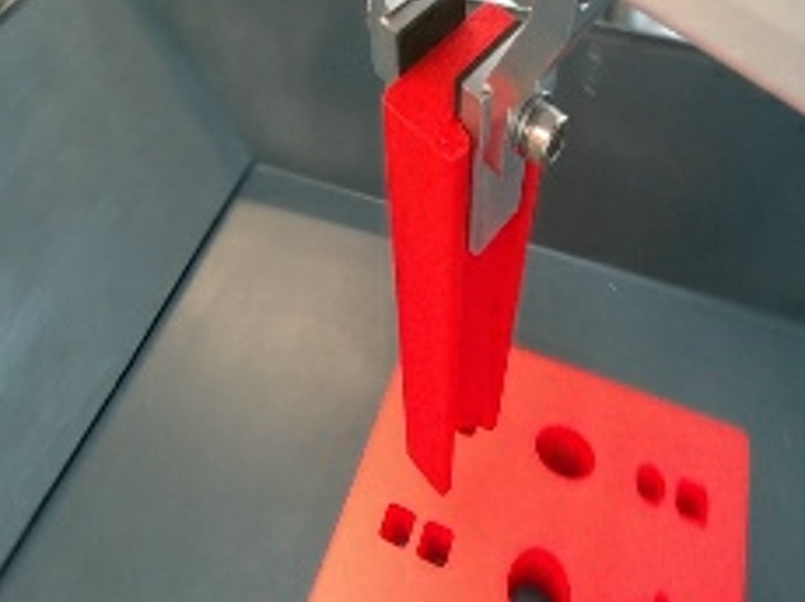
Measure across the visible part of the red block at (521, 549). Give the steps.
Physical size ≈ 24.0 cm
Opposite edges: (330, 549), (743, 549)
Apparent size = 743 - 330 = 413 px
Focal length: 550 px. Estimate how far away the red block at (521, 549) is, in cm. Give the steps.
Depth = focal length · physical size / apparent size = 550 · 24.0 / 413 = 32.0 cm
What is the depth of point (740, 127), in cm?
39.0
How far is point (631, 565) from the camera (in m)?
0.311
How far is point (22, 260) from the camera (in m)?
0.416
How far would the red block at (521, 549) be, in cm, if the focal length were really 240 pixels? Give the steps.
Depth = focal length · physical size / apparent size = 240 · 24.0 / 413 = 13.9 cm
